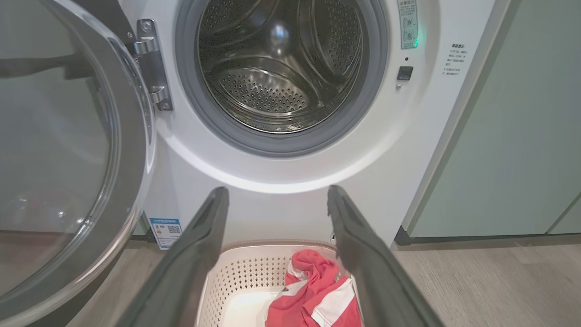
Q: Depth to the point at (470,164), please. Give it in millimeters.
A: The range from the camera to the point at (470,164) is 528 mm.
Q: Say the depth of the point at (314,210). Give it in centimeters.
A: The point at (314,210) has a depth from the camera of 58.4 cm.
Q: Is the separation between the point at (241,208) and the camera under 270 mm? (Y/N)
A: N
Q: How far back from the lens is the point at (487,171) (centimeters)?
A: From the viewpoint of this photo, the point at (487,171) is 54.5 cm away.
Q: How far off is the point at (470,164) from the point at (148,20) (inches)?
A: The segment joining the point at (148,20) and the point at (470,164) has a length of 25.1 in.
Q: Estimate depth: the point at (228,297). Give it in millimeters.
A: From the viewpoint of this photo, the point at (228,297) is 572 mm away.
